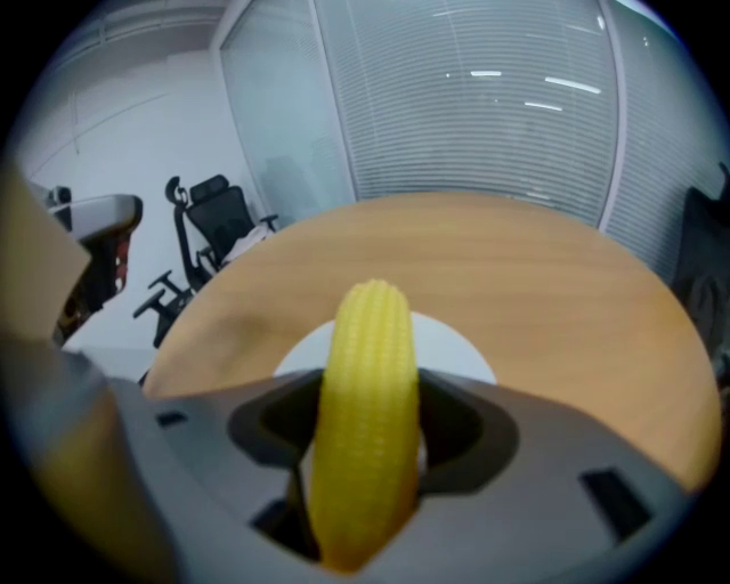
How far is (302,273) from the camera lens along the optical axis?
246mm

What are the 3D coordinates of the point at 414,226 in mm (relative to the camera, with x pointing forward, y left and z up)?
(323, -93, 122)

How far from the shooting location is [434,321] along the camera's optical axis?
0.427 feet

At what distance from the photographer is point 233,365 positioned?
0.434 feet

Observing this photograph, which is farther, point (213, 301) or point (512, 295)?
point (213, 301)

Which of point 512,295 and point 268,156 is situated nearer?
point 512,295

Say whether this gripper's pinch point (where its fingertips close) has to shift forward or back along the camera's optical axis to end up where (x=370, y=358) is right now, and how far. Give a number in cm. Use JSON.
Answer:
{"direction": "back", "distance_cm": 2.4}

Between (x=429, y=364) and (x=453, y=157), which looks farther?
(x=453, y=157)

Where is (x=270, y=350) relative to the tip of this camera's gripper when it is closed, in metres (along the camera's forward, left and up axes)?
(0.036, 0.082, -0.005)

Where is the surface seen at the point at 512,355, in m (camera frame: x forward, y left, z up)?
(0.101, -0.108, -0.050)

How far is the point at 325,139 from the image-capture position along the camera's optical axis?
0.70 meters

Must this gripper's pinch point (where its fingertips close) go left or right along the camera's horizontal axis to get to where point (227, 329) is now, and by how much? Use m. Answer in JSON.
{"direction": "left", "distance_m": 0.164}

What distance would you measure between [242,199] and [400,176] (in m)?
1.43

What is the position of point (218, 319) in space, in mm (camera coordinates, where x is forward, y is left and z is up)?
(190, 203, -44)

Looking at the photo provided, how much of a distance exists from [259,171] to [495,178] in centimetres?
162.8

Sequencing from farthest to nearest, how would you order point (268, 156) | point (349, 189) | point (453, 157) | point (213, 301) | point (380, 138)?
point (268, 156)
point (349, 189)
point (380, 138)
point (453, 157)
point (213, 301)

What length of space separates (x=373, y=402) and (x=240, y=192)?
72.52 inches

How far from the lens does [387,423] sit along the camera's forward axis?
0.220ft

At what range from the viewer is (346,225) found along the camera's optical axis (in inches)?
15.64

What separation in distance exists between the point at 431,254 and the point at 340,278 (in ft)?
0.42

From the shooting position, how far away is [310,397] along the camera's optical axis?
74 mm

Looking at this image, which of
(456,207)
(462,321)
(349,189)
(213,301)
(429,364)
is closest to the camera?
(429,364)

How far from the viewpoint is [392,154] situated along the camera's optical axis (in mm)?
611

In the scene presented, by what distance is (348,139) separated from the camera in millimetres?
657

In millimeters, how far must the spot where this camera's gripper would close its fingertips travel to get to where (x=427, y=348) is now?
51

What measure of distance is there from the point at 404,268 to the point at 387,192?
0.68m

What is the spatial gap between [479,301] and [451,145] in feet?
2.13
